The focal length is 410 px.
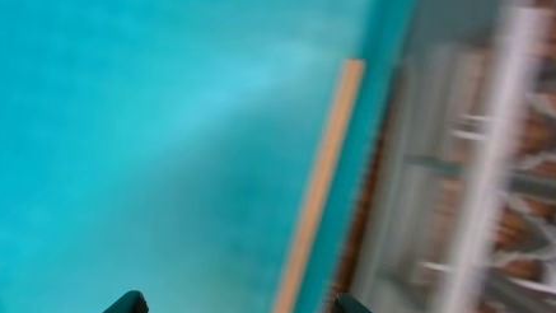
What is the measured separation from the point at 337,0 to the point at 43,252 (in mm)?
217

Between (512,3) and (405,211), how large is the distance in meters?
0.086

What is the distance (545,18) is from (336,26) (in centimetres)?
10.5

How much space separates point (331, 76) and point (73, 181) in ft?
0.510

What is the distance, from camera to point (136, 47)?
0.221 m

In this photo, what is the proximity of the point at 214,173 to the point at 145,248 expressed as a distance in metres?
0.059

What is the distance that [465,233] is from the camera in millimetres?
137

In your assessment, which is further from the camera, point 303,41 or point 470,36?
point 303,41

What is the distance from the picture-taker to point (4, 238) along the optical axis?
223 millimetres

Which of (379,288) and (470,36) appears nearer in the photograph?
(470,36)

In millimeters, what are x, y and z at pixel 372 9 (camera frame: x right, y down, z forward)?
(49, -78, 226)

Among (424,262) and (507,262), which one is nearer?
(424,262)

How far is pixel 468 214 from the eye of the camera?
13.7cm

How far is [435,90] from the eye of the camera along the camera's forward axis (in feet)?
0.576

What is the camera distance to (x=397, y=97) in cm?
21.1

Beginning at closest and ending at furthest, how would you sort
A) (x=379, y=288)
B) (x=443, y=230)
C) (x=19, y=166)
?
(x=443, y=230), (x=379, y=288), (x=19, y=166)

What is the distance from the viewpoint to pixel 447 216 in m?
0.155

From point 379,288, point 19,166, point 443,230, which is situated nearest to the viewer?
point 443,230

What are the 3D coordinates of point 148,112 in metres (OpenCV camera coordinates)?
(-0.072, -0.024, 0.224)

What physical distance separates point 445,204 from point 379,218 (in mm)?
48

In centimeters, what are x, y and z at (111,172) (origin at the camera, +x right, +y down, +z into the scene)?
(-9.4, 0.9, 22.5)

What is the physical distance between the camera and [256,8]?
0.734ft

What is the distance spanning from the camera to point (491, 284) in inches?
9.23
